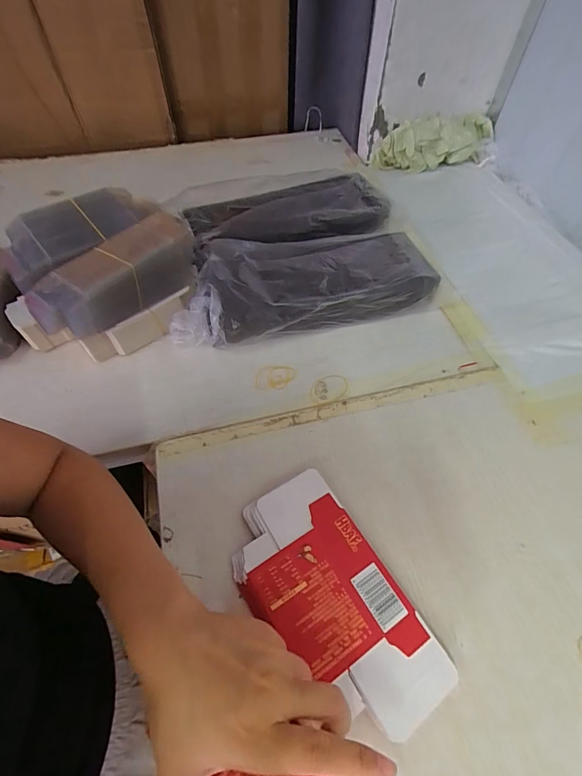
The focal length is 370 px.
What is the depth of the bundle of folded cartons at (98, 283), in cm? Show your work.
Endpoints: (39, 324), (192, 236)
Actual size: about 21.1 cm
Size in pixels = sqrt((192 - 39)^2 + (324 - 236)^2) = 177 px
Depth = focal length * actual size / size in pixels = 370 * 21.1 / 177 = 44.1 cm
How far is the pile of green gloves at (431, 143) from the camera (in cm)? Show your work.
Endpoints: (370, 154), (493, 134)
Actual size: about 24.4 cm
Size in pixels = sqrt((493 - 370)^2 + (154 - 134)^2) = 125 px
Depth = focal length * actual size / size in pixels = 370 * 24.4 / 125 = 72.2 cm
